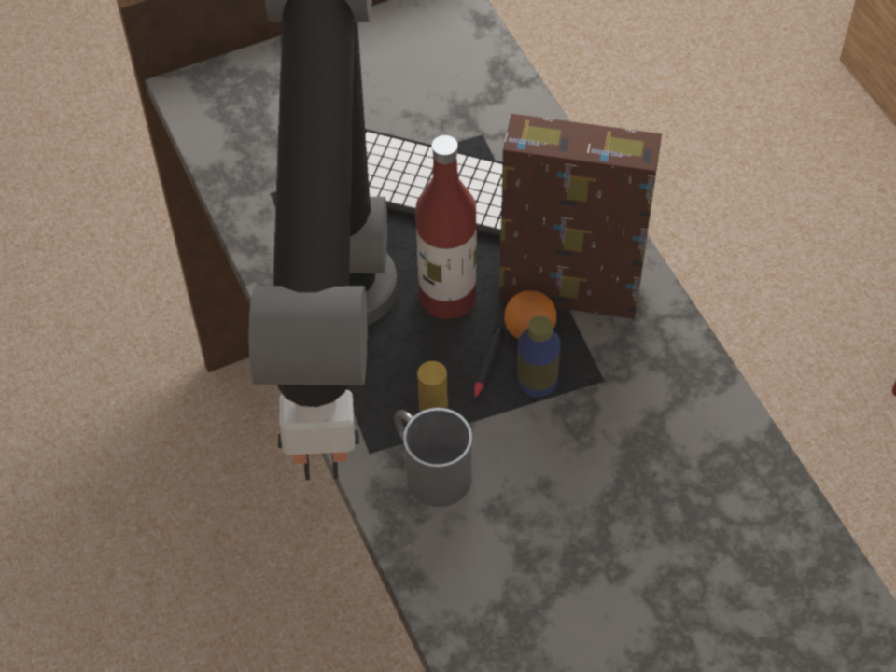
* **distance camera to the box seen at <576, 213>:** 197 cm
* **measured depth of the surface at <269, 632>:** 272 cm
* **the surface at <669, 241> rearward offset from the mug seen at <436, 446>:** 119 cm
